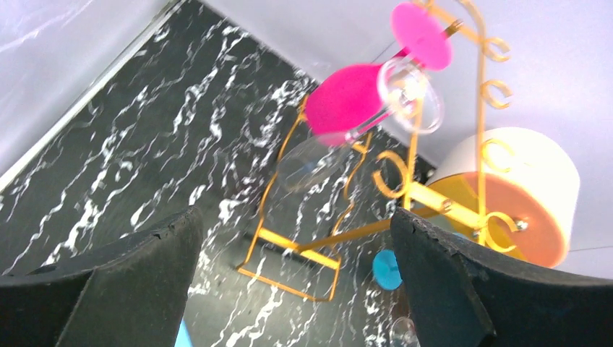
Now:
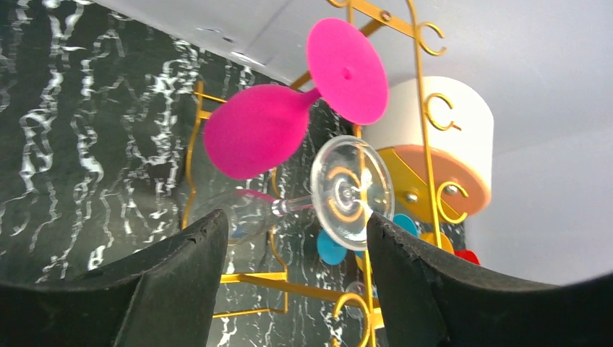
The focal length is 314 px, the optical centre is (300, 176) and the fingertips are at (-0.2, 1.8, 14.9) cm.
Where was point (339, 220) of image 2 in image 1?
[398, 107]
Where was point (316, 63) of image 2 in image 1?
[398, 28]
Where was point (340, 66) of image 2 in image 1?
[414, 33]
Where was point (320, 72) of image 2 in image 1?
[400, 34]
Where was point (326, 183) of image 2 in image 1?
[390, 87]
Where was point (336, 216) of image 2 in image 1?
[395, 105]
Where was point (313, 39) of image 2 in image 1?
[396, 13]
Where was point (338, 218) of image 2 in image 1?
[398, 106]
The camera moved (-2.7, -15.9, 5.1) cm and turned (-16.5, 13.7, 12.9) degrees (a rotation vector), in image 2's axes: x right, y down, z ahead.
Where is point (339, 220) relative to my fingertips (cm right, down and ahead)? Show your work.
Same point in image 1: (398, 107)
Lens distortion: small
With the camera's turn undone = (398, 107) rotated by (16.5, -13.7, -12.9) degrees = (297, -6)
Shift in y = -6 - 220 = -226 px
Pixels from centre = -6 - 176 = -182 px
Depth = (focal length · move down - pixels from centre · move ahead) / shift = (314 · (-15.9) - (-182) · 5.1) / (-226) = (-4992.6 - (-928.2)) / (-226) = -4064.4 / (-226) = 18.0 cm
Right of the camera = (x - centre x) · depth / focal length = (339 - 300) · 18.0 / 314 = 2.2 cm
Down from the camera = (y - centre y) · depth / focal length = (220 - 176) · 18.0 / 314 = 2.5 cm
Offset = (right, down, depth) - fingertips = (2.2, 2.5, 18.0) - (-0.2, 1.8, 14.9) = (2.4, 0.7, 3.1) cm
Would the fingertips close on that exact spot? no
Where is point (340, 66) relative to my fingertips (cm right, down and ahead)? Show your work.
Same point in image 1: (414, 33)
Lens distortion: small
With the camera's turn undone = (414, 33) rotated by (16.5, -13.7, -12.9) degrees = (299, -103)
Shift in y = -103 - 66 = -169 px
Pixels from centre = -103 - 176 = -279 px
Depth = (focal length · move down - pixels from centre · move ahead) / shift = (314 · (-15.9) - (-279) · 5.1) / (-169) = (-4992.6 - (-1422.9)) / (-169) = -3569.7 / (-169) = 21.1 cm
Right of the camera = (x - centre x) · depth / focal length = (340 - 300) · 21.1 / 314 = 2.7 cm
Down from the camera = (y - centre y) · depth / focal length = (66 - 176) · 21.1 / 314 = -7.4 cm
Offset = (right, down, depth) - fingertips = (2.7, -7.4, 21.1) - (-0.2, 1.8, 14.9) = (2.9, -9.2, 6.2) cm
Would the fingertips close on that exact spot? no
